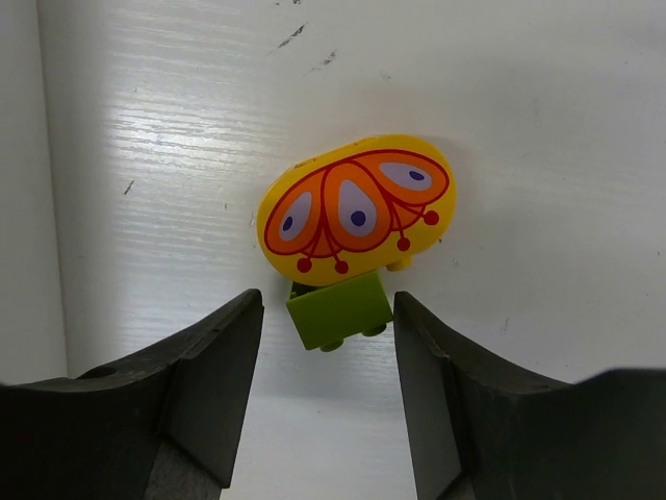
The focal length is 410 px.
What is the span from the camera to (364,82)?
0.474ft

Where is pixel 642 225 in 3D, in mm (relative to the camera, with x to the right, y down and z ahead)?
(123, -9, 165)

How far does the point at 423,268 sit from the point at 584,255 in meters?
0.068

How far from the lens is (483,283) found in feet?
0.549

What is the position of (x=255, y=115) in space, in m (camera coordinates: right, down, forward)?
(-0.031, -0.047, 0.145)

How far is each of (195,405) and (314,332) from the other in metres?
0.055

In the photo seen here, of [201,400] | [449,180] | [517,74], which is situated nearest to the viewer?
[201,400]

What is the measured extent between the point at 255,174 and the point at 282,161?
0.036 ft

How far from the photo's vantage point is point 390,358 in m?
0.174

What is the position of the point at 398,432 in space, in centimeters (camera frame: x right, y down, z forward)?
(2.5, 8.4, 18.4)

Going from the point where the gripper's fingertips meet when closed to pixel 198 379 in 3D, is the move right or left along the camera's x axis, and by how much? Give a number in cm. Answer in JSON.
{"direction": "left", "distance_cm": 2.5}

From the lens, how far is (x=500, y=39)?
5.64 inches

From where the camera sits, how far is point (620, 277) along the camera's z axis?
17.0 cm

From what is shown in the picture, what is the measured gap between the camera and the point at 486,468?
6.0cm

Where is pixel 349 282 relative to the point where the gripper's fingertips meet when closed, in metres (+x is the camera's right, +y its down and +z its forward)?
(0.008, -0.008, -0.019)

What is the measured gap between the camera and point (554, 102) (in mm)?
150

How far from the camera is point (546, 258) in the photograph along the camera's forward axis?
0.166 metres

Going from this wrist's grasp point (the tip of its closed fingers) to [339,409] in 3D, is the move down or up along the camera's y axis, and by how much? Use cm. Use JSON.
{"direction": "down", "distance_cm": 5.3}

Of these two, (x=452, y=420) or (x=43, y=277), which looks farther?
(x=43, y=277)

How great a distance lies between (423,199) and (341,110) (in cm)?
4.8

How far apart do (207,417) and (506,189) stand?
130 mm

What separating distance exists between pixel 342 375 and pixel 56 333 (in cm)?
11.5

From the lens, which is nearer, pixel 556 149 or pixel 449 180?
pixel 449 180

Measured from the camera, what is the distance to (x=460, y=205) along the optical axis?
0.519 ft

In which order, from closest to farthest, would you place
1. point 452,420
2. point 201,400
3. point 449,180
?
1. point 452,420
2. point 201,400
3. point 449,180

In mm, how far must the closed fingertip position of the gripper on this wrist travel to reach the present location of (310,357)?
36

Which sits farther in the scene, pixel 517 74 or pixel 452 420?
pixel 517 74
